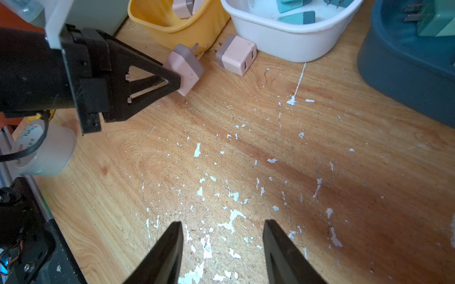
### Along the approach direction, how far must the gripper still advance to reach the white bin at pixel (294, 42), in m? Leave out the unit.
0.142

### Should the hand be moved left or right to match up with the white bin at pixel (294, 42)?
right

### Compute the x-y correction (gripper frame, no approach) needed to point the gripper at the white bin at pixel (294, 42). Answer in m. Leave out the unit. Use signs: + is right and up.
0.079, 0.097

